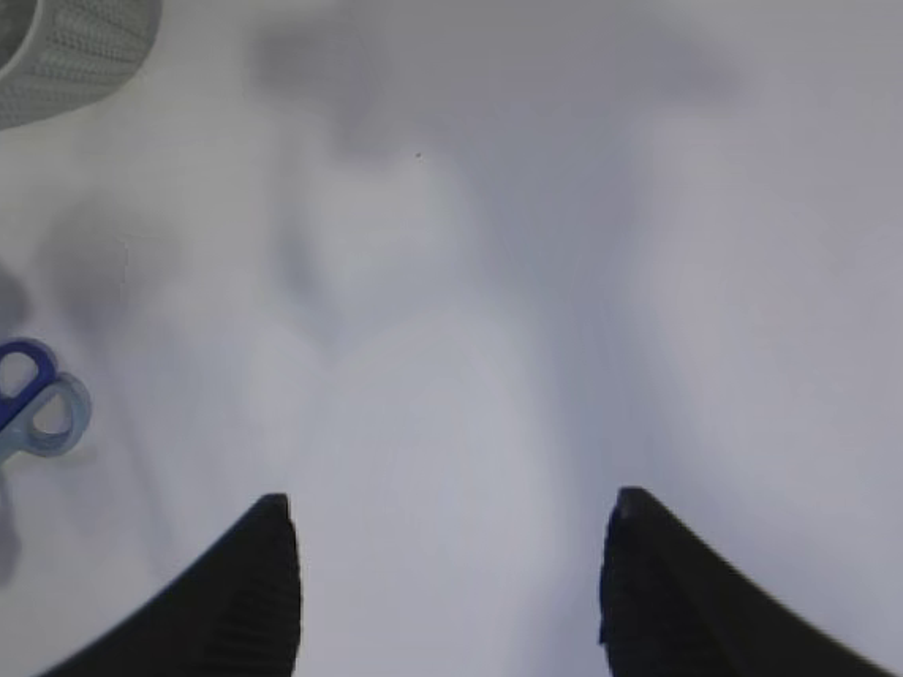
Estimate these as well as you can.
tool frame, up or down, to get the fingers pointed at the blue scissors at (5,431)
down
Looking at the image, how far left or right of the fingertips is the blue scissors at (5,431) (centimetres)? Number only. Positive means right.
-18.5
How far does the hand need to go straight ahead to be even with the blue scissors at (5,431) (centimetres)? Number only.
19.5
